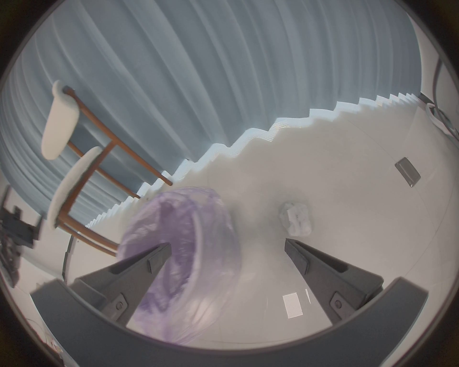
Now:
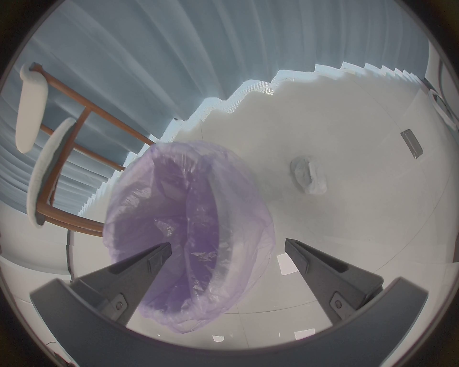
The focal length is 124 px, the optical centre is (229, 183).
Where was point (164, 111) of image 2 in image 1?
[178, 153]
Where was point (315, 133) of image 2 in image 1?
[305, 178]
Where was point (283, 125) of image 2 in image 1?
[277, 171]
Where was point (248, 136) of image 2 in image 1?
[246, 181]
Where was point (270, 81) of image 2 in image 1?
[268, 129]
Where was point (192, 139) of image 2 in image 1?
[199, 179]
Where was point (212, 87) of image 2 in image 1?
[218, 135]
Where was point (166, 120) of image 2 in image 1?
[178, 160]
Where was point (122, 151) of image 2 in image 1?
[138, 181]
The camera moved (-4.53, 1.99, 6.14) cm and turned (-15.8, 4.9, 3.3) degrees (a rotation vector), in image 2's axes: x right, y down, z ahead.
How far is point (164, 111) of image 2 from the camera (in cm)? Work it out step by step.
Match in image 1: (178, 153)
Lens distortion: too large to triangulate
Depth: about 51.6 cm
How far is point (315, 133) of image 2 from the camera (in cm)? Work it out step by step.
Match in image 1: (305, 178)
Lens distortion: too large to triangulate
Depth: about 33.0 cm
